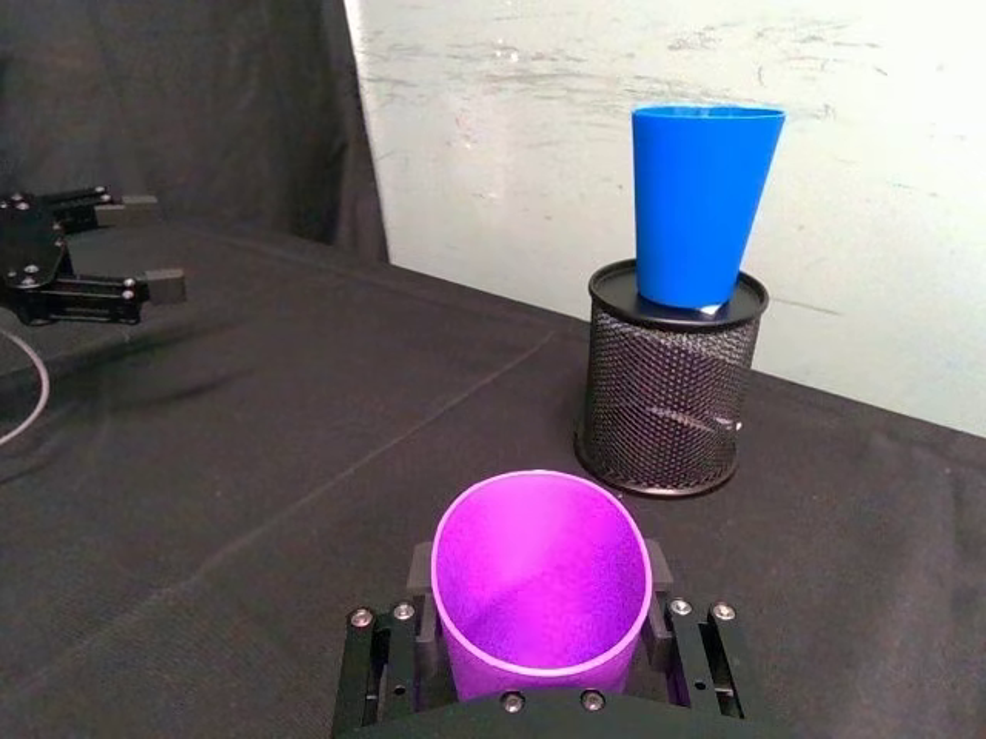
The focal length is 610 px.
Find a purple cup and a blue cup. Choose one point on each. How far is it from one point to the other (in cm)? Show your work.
Purple cup: pixel (539, 593), depth ≈ 17.5 cm
Blue cup: pixel (704, 200), depth ≈ 24.8 cm
Difference in the image plane ≈ 15.3 cm
Depth difference = 24.8 − 17.5 = 7.3 cm
Total distance = √(difference in the image plane² + depth difference²) = √(15.3² + 7.3²) = 17.0 cm
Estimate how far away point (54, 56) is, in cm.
67.4
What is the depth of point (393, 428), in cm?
36.5
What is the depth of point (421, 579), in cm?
14.9
